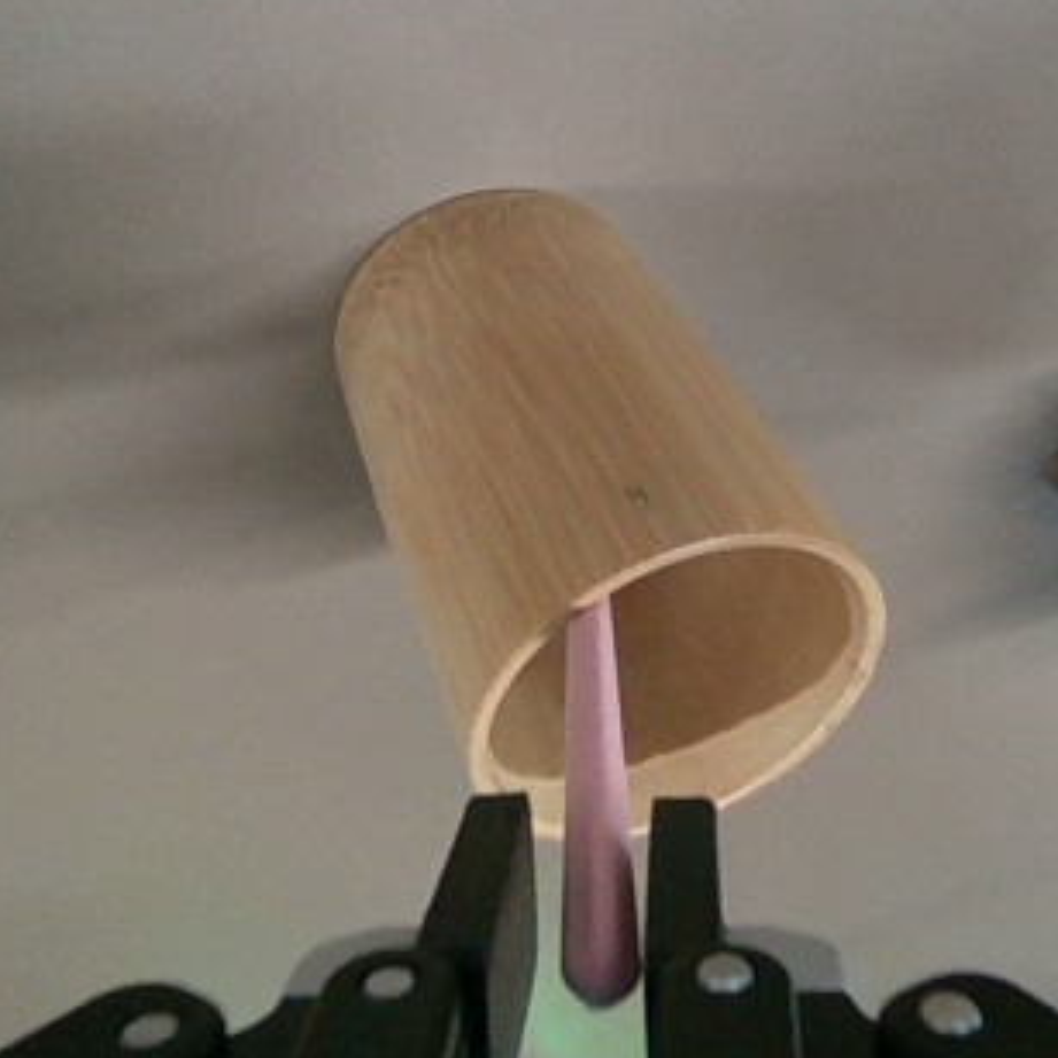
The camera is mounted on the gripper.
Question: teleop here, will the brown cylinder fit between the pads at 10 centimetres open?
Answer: Yes

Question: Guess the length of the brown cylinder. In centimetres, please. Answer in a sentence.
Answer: It's about 14.2 centimetres long.

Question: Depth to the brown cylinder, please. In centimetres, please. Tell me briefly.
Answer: About 22.9 centimetres from the camera.

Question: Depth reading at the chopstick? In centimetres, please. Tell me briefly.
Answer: 16.8 centimetres.

